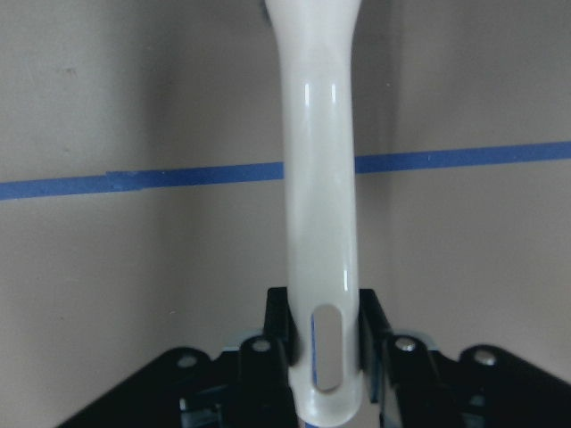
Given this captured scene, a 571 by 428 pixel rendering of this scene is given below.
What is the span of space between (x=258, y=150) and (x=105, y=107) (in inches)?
3.11

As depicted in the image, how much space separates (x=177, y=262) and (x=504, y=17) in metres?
0.21

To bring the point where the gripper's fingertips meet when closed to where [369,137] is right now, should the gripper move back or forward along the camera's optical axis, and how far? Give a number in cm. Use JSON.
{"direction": "forward", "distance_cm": 6.1}

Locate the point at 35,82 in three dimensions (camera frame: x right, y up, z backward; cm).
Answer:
(-12.6, 6.4, -20.3)

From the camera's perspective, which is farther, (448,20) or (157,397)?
(448,20)

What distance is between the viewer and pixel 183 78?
0.671 ft

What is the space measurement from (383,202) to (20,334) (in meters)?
0.24

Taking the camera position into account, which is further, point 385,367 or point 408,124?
point 408,124

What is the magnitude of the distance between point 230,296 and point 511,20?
8.33 inches

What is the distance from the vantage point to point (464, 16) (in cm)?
19.7

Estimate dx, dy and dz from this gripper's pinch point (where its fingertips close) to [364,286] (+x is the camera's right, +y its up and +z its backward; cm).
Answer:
(3.3, -0.7, -9.8)

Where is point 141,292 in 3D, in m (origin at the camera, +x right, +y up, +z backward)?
(-0.092, -0.048, -0.254)

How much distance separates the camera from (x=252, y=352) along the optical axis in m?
0.11

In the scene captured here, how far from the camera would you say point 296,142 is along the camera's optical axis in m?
0.14

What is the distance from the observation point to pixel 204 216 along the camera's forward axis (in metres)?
0.23

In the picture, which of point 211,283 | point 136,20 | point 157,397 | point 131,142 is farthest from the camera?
point 211,283

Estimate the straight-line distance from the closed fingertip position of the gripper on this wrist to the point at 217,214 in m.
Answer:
0.10

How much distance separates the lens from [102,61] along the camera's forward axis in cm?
20.0

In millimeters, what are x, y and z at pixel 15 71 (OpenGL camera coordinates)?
(-134, 68, -200)

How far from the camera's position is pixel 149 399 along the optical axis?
0.09m

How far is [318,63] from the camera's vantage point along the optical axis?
0.447 ft

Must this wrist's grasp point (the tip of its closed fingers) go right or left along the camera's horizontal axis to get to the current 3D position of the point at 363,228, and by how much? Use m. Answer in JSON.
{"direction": "right", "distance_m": 0.029}

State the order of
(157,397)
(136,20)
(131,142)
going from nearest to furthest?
1. (157,397)
2. (136,20)
3. (131,142)

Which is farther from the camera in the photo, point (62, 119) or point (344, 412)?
point (62, 119)

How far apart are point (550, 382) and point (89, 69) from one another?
0.22 meters

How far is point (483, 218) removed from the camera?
0.24 m
